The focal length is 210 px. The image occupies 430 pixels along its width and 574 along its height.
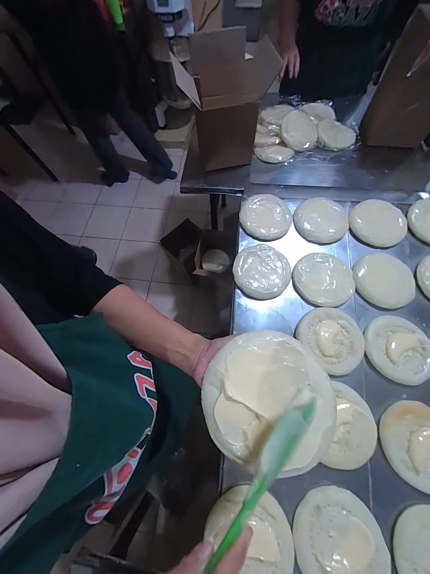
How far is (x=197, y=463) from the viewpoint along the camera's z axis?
0.892 metres

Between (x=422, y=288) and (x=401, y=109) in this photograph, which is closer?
(x=422, y=288)

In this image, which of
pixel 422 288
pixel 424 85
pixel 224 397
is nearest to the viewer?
pixel 224 397

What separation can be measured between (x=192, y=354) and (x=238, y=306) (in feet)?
0.927

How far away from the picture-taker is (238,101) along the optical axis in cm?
62.2

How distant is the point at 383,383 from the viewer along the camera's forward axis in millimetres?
466

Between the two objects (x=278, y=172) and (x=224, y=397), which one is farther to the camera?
(x=278, y=172)

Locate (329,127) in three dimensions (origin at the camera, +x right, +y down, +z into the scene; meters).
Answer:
(0.425, -0.594, 0.799)

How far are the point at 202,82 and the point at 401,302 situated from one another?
0.961 m

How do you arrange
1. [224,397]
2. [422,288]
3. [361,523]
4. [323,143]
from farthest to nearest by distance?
[323,143] → [422,288] → [361,523] → [224,397]

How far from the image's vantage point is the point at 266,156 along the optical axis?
0.808 m

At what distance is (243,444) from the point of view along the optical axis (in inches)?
8.98

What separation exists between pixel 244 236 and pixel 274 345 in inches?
16.31

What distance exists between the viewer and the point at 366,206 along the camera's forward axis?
60.6 cm

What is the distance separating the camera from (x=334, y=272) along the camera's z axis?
1.815ft

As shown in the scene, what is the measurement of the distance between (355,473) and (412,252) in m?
0.543

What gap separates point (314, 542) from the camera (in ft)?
1.184

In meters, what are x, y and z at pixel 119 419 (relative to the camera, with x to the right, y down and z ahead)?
(-0.083, 0.115, 0.186)

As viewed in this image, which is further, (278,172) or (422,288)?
(278,172)

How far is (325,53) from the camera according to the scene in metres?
0.775

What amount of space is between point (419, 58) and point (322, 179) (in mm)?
362

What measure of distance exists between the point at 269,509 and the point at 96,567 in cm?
36.3

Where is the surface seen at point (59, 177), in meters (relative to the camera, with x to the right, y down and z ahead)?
(-1.558, -1.099, 2.144)
